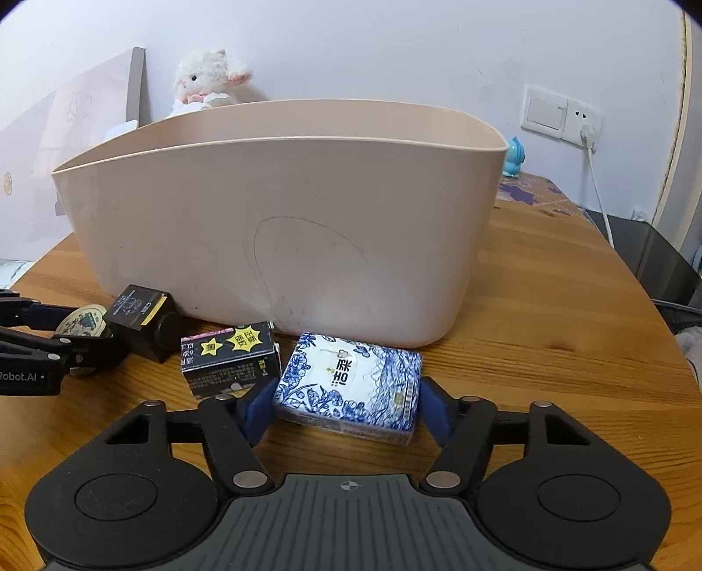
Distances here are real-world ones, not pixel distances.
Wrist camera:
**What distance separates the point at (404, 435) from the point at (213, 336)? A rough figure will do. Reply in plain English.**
About 11 centimeters, straight-line.

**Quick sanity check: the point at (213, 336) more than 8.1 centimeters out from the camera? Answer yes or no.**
Yes

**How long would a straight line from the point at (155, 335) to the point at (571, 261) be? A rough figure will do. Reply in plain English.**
Close to 37 centimeters.

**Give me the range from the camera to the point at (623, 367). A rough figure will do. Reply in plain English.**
Looks like 17 centimeters.

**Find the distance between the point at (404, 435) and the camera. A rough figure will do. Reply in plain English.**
13 centimeters.

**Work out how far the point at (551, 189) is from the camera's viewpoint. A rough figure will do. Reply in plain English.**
Roughly 47 centimeters from the viewpoint.

